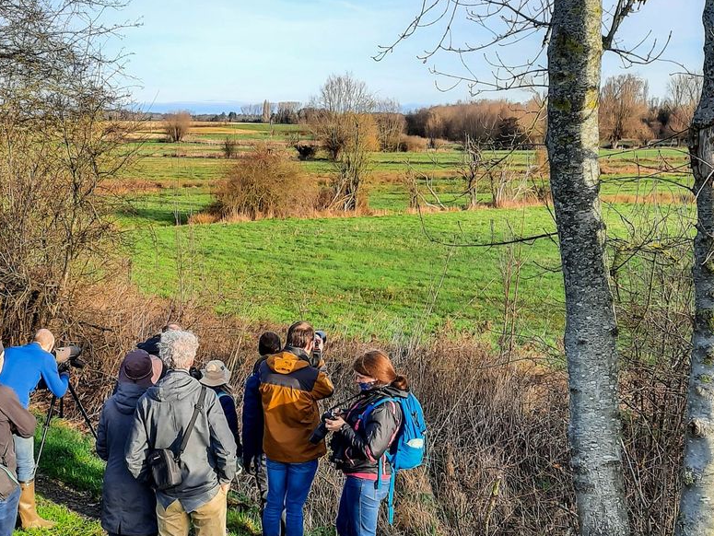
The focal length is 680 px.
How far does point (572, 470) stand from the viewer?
490 cm

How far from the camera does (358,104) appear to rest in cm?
4101

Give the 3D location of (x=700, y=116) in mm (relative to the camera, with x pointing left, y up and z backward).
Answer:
(-2026, 895, -4320)

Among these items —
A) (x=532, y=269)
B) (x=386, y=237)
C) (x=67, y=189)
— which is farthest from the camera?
(x=386, y=237)

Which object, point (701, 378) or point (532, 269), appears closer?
point (701, 378)

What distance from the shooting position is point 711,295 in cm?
434

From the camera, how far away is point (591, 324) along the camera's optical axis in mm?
4783

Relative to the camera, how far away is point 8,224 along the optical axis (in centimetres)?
950

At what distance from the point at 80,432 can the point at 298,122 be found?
3808 centimetres

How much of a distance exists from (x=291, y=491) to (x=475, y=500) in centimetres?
247

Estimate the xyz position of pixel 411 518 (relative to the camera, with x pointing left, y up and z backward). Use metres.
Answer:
(-0.51, -2.41, -6.57)

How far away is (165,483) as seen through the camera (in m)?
4.00

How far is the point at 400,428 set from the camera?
15.7 feet

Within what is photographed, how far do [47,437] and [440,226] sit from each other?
21846 millimetres

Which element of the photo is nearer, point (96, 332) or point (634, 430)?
point (634, 430)

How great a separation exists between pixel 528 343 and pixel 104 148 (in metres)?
7.76

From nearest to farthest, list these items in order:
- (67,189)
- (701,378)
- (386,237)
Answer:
(701,378), (67,189), (386,237)

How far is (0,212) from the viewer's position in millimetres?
9477

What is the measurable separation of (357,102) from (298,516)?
37882mm

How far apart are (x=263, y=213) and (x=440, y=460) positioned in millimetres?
25007

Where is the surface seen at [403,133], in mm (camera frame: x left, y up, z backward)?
(-3274, 9686, -50214)

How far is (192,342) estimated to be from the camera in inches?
162

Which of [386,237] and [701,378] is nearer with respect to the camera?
[701,378]
